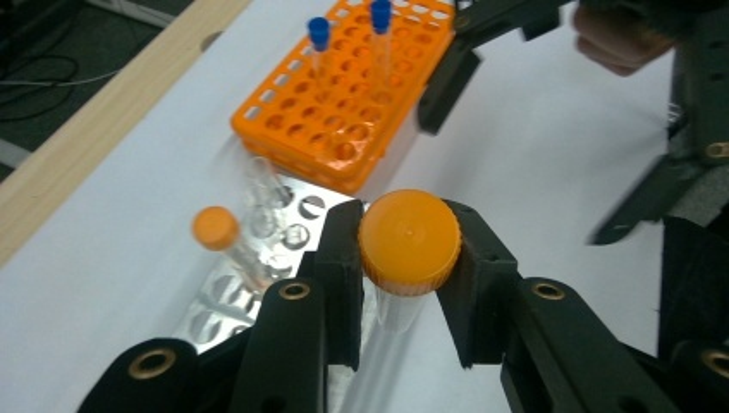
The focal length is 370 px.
Input: Do you think the orange-capped tube at (410, 246) or pixel (375, 169) is closer to the camera?
Output: The orange-capped tube at (410, 246) is closer.
Input: Work out how far pixel (191, 260) is from the camera's viewpoint. Round it.
Output: That's 0.31 meters.
Input: So how far away from us is pixel (544, 271) in this picture? Round it.
Output: 0.30 meters or so.
Input: Say the depth of pixel (394, 351). Round it.
Output: Around 0.28 meters.
Input: Give me the range from the camera to pixel (492, 258). Round it.
Output: Approximately 0.08 meters.
Input: Is the gap between the camera and pixel (700, 110) smaller than 0.06 meters?
Output: Nope
Input: Tell me how far into the scene pixel (69, 71) sits, measured from the camera. Round it.
Output: Roughly 1.40 meters from the viewpoint.
